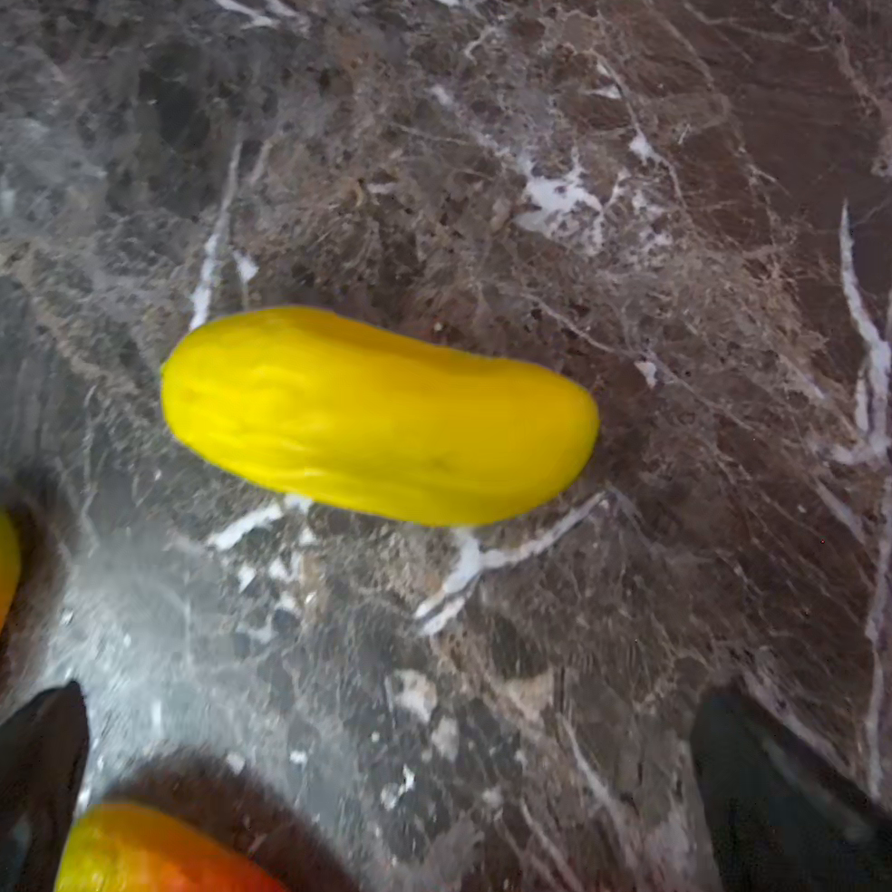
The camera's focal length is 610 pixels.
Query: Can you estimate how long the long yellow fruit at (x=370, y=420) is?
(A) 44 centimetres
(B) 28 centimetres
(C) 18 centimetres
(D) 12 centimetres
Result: (D)
